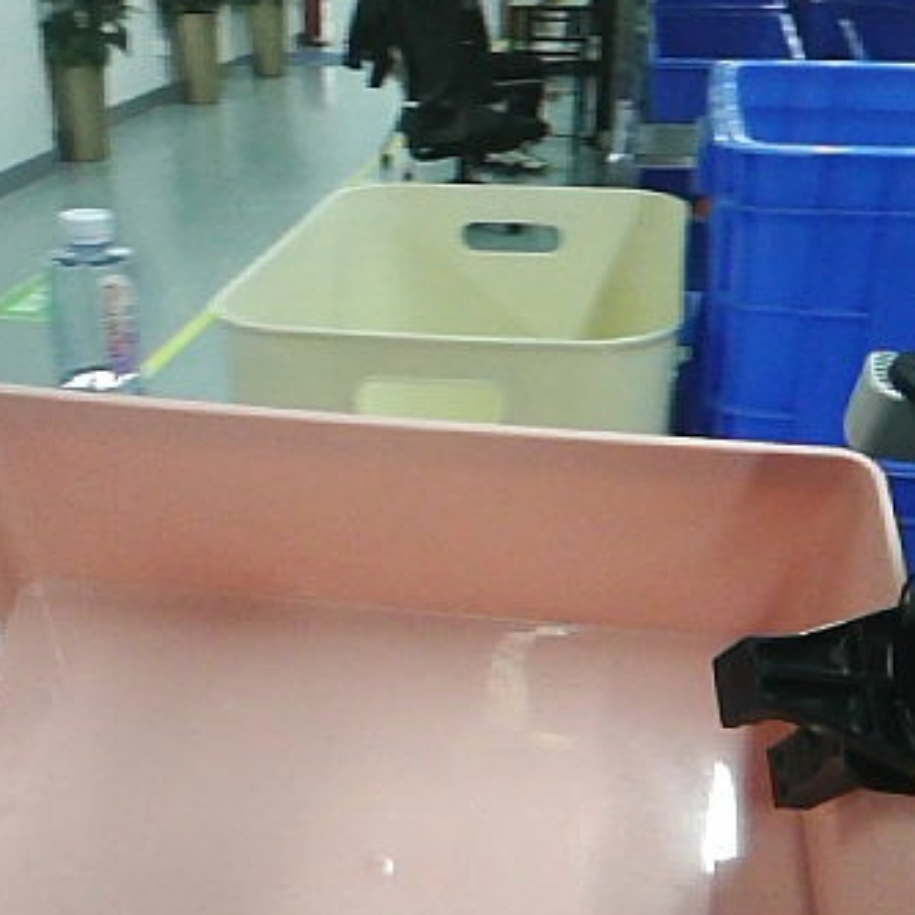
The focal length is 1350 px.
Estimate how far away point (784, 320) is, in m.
0.677
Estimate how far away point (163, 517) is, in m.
0.495
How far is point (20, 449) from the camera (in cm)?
47.1
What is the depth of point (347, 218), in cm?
98.7
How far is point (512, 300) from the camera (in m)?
1.027
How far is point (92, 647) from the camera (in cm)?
50.7
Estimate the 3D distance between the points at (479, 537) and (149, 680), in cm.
13.3
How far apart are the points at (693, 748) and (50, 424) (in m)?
0.256
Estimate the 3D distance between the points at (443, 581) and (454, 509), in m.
0.039
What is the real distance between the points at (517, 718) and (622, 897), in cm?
8.0
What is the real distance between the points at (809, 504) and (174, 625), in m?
0.241
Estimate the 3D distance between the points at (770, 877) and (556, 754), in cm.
8.6
